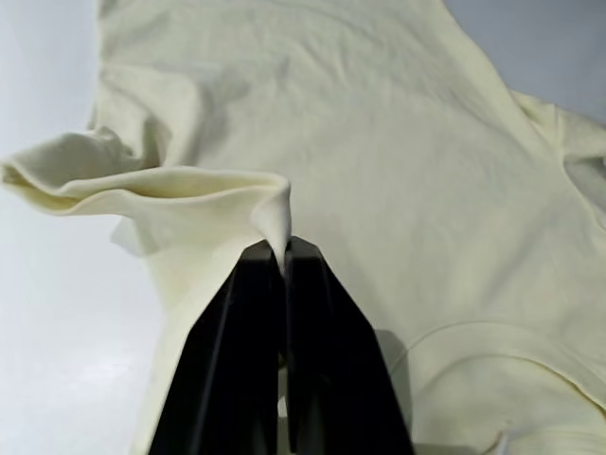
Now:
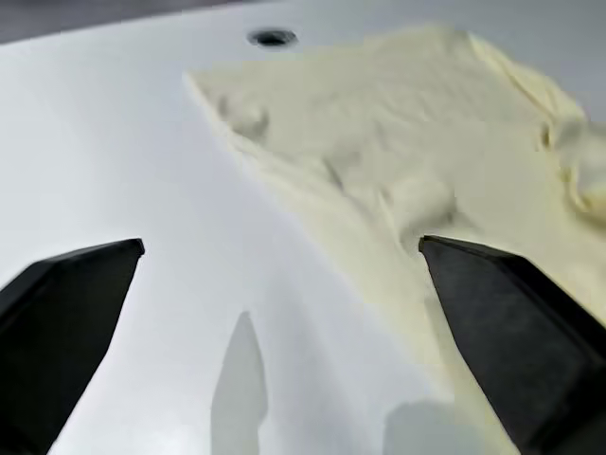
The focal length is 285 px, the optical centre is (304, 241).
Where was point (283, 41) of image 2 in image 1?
out of view
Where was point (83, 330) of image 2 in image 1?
on the gripper
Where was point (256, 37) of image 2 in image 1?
out of view
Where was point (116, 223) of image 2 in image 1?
out of view
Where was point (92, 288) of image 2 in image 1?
on the gripper
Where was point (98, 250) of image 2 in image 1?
on the gripper
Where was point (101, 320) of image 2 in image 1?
on the gripper
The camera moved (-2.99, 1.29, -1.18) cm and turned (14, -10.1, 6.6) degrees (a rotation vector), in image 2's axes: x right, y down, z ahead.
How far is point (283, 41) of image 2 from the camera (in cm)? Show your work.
Match in image 1: out of view, so can't triangulate
Depth by eye: about 38.4 cm
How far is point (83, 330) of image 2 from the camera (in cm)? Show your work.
Match in image 1: it moves with the camera, so can't triangulate
Depth by eye: about 7.1 cm
